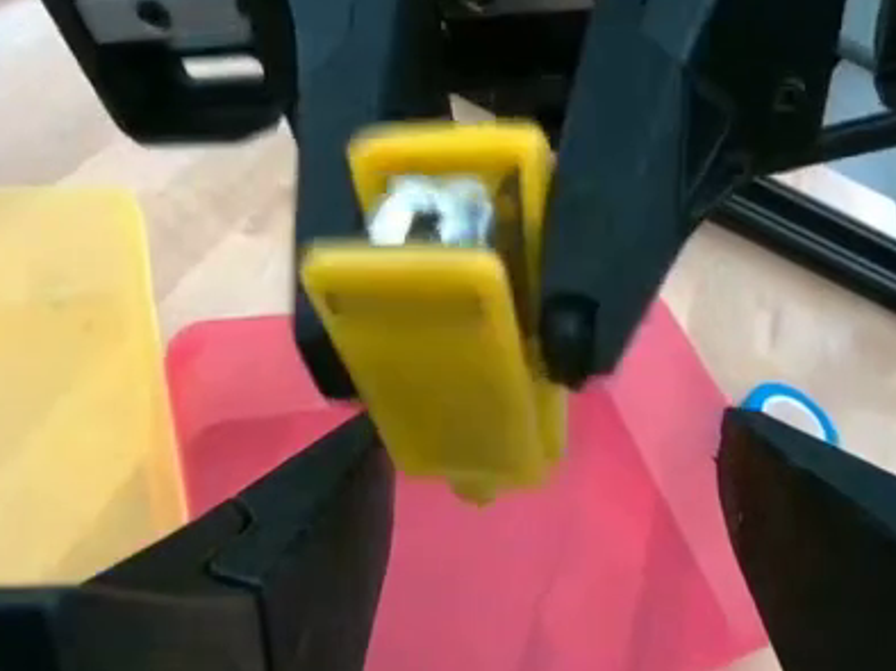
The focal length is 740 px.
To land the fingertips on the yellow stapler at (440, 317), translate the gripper 1 cm left, 3 cm up and 4 cm back.
